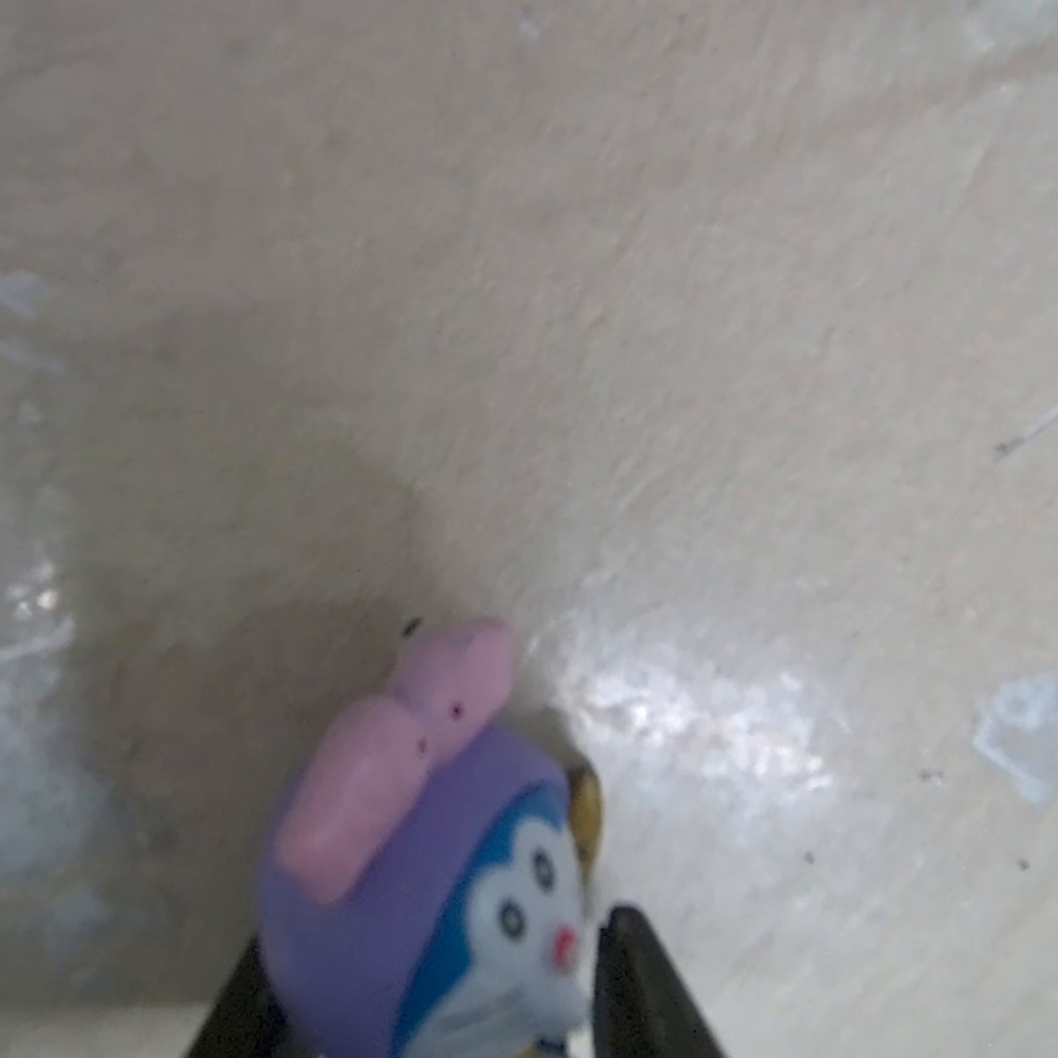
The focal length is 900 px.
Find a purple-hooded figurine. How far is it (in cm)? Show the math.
Pixel: (417, 868)
Endpoints: (274, 991), (582, 879)
Size in the image = √((582 - 274)² + (991 - 879)²) = 328 px
Actual size ≈ 2.5 cm
Distance from the camera = focal length × actual size / size in the image = 900 × 2.5 / 328 = 6.9 cm
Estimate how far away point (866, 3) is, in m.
0.081
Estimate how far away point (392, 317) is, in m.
0.081
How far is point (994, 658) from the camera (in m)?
0.102
